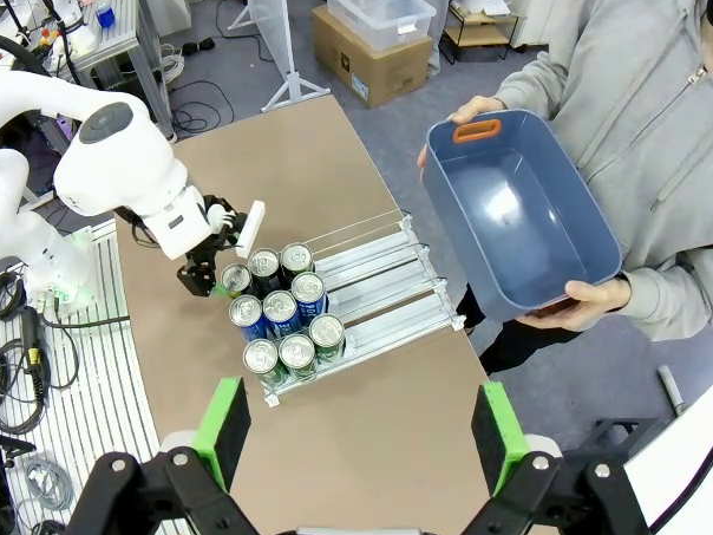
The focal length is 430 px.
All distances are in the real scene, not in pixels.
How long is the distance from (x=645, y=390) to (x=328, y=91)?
7.272 ft

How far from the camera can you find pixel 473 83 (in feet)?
7.533

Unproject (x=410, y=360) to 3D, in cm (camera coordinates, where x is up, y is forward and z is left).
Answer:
(-16.6, 74.1, -9.6)

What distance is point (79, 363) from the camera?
0.844 meters

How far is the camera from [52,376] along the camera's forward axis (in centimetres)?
82.5

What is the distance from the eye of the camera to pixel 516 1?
2.089m

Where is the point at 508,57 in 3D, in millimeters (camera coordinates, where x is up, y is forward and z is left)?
(1375, 2424, -993)

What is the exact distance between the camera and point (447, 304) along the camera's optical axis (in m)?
0.781

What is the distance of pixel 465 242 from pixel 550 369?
1.351 metres

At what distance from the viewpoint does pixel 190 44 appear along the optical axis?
2349 millimetres

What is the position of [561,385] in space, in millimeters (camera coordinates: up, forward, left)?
(-491, 1590, -858)

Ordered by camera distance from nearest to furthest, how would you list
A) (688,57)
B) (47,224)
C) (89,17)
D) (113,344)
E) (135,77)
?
(688,57)
(47,224)
(113,344)
(89,17)
(135,77)

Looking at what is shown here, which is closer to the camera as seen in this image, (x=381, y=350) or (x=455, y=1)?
(x=381, y=350)

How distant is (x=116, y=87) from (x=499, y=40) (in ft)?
7.449

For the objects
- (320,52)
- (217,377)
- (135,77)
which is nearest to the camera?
(217,377)

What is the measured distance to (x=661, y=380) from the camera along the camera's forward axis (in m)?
1.585

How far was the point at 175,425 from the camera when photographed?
2.226 ft

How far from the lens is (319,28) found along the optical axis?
6.848 feet

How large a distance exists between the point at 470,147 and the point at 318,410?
50.4 centimetres

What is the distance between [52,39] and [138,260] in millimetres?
1436

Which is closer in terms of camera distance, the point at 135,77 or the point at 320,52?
the point at 135,77

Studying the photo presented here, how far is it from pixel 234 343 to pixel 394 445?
340mm

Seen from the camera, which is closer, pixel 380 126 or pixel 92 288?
pixel 92 288
